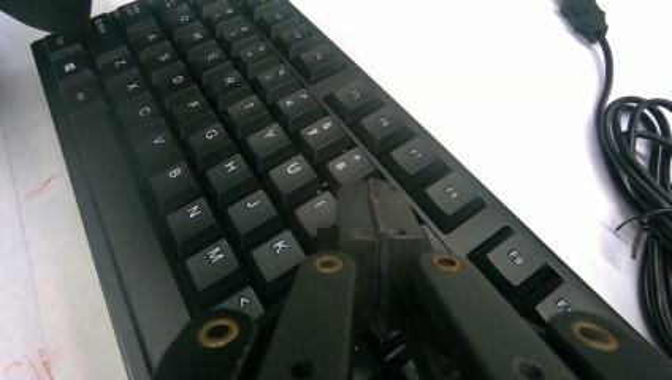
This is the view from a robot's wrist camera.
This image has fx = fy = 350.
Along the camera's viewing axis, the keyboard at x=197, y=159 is 13.1 cm out.
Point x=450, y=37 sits 19.5 cm from the camera.
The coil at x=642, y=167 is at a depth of 13.8 cm.
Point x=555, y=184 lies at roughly 14.6 cm from the camera.
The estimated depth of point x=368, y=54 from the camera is 18.9 cm.
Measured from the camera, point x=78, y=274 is 13.0 cm away.
